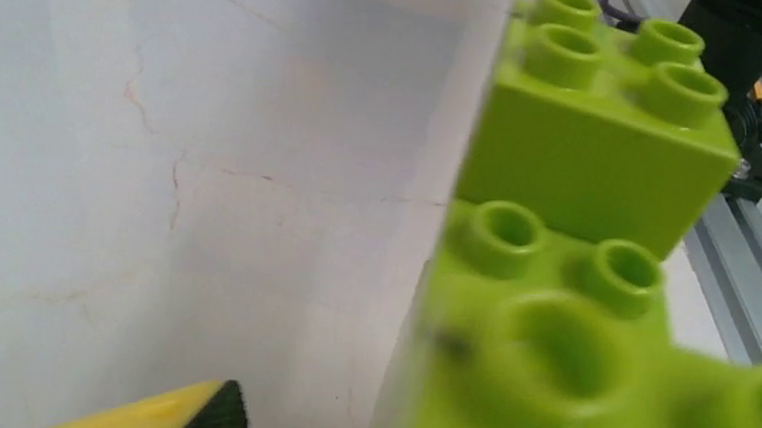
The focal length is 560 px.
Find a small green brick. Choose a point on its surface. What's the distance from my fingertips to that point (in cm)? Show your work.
Where the fingertips would meet: at (422, 410), depth: about 9.4 cm
Small green brick: at (603, 132), depth: about 7.2 cm
Forward = object depth - fingertip depth = 7.2 - 9.4 = -2.2 cm
Right of the fingertips: about 2.3 cm
Down from the fingertips: about -4.4 cm
Distance = sqrt(forward^2 + right^2 + down^2) = sqrt((-2.2)^2 + 2.3^2 + (-4.4)^2) = 5.4 cm
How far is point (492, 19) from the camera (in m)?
0.407
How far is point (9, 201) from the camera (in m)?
0.185
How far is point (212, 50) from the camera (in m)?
0.282
